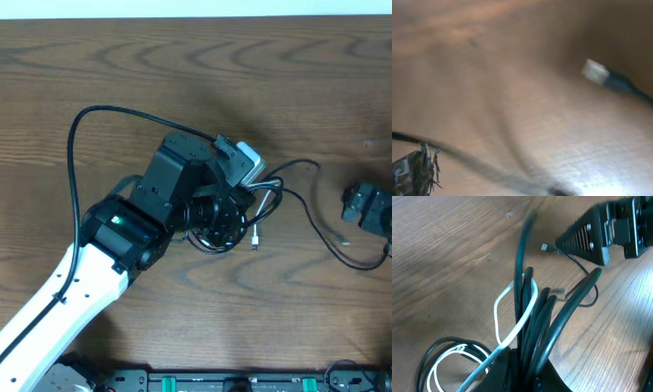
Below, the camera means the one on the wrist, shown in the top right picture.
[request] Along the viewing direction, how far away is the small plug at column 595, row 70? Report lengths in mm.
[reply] 185 mm
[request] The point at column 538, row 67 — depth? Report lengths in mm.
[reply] 203 mm
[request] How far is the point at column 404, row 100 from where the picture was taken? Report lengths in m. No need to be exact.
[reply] 0.26 m
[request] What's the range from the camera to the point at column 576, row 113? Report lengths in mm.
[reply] 190 mm
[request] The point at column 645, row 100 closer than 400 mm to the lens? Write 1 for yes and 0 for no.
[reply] 1
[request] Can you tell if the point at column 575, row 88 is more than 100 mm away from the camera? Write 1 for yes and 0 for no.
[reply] 1
